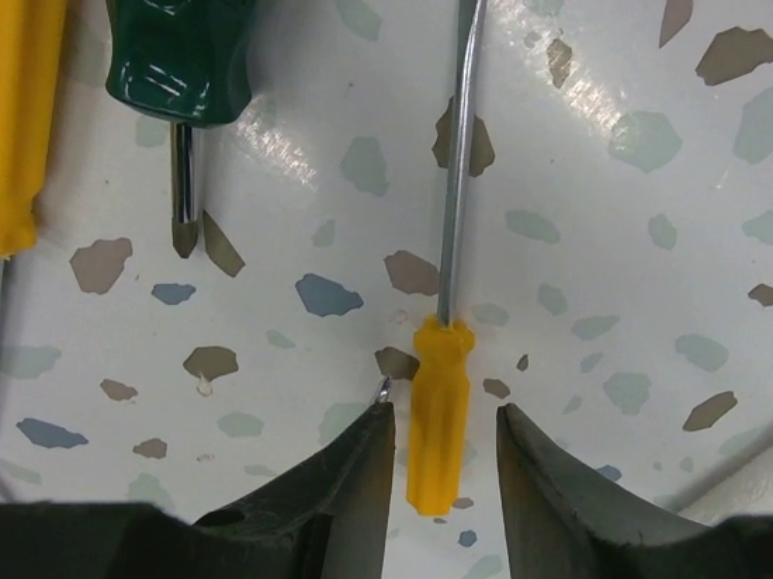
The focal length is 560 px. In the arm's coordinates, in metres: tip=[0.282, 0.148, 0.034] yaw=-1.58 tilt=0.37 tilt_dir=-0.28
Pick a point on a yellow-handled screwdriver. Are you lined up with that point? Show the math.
Yellow-handled screwdriver: at (444, 340)
Going straight down, the gripper lands at: (438, 379)
Gap right in the image ≈ 0.003 m
Gap up in the image ≈ 0.012 m
Image right, in the arm's axes = (cos(yaw), sin(yaw)) = (cos(-1.58), sin(-1.58)) = (-0.009, -1.000)
Image up, in the arm's axes = (-sin(yaw), cos(yaw)) = (1.000, -0.009)
Move = gap right * image right + gap up * image up = 0.003 * (-0.009, -1.000) + 0.012 * (1.000, -0.009) = (0.012, -0.003) m
Target = tip + move = (0.282, 0.148) + (0.012, -0.003) = (0.294, 0.145) m
Length of the move = sqrt(0.012^2 + (-0.003)^2) = 0.012 m
Lined up (within 0.02 m)? 0.012 < 0.02, so yes
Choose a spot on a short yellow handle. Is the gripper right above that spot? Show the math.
Short yellow handle: at (442, 387)
Going straight down, the gripper lands at: (438, 379)
Gap right in the image ≈ 0.002 m
Gap up in the image ≈ -0.002 m
Image right, in the arm's axes = (cos(yaw), sin(yaw)) = (cos(-1.58), sin(-1.58)) = (-0.009, -1.000)
Image up, in the arm's axes = (-sin(yaw), cos(yaw)) = (1.000, -0.009)
Move = gap right * image right + gap up * image up = 0.002 * (-0.009, -1.000) + (-0.002) * (1.000, -0.009) = (-0.002, -0.002) m
Target = tip + move = (0.282, 0.148) + (-0.002, -0.002) = (0.280, 0.146) m
Length of the move = sqrt((-0.002)^2 + (-0.002)^2) = 0.003 m
Lined up (within 0.02 m)? 0.003 < 0.02, so yes
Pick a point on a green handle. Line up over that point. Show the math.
Green handle: at (179, 49)
Going straight down, the gripper lands at: (438, 379)
Gap right in the image ≈ -0.048 m
Gap up in the image ≈ 0.088 m
Image right, in the arm's axes = (cos(yaw), sin(yaw)) = (cos(-1.58), sin(-1.58)) = (-0.009, -1.000)
Image up, in the arm's axes = (-sin(yaw), cos(yaw)) = (1.000, -0.009)
Move = gap right * image right + gap up * image up = -0.048 * (-0.009, -1.000) + 0.088 * (1.000, -0.009) = (0.088, 0.047) m
Target = tip + move = (0.282, 0.148) + (0.088, 0.047) = (0.370, 0.195) m
Length of the move = sqrt(0.088^2 + 0.047^2) = 0.100 m
Lined up already (within 0.02 m)? 0.100 >= 0.02, so no
